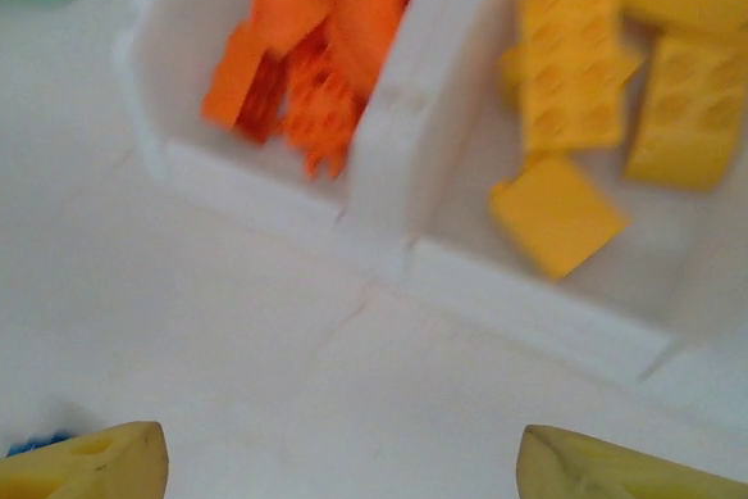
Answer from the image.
Query: How far does the hand have to reach forward to get level with the yellow lego at pixel [687, 140]? In inches, please. Answer in a sentence.
Result: Measured along the approach axis, the fingertips are short of the yellow lego at pixel [687, 140] by 4.6 inches.
Query: Tell me whether the yellow lego at pixel [687, 140] is left or right of the end effector. Answer in a sentence.
Result: Relative to my fingers, the yellow lego at pixel [687, 140] is on my right.
Query: Say whether I should move up or down, in my camera's view, to point at the yellow brick at pixel [570, 12]. Answer in a sentence.
Result: In image space, the end effector points at the yellow brick at pixel [570, 12] after moving up.
Query: Operator question: is the yellow brick at pixel [570, 12] to the gripper's left in this view?
Result: nope
Query: how far ahead of the gripper tips is the yellow brick at pixel [570, 12] along its axis
In inches, please. Answer in a sentence.
Result: The remaining forward travel before the fingers are even with the yellow brick at pixel [570, 12] is 5.2 inches.
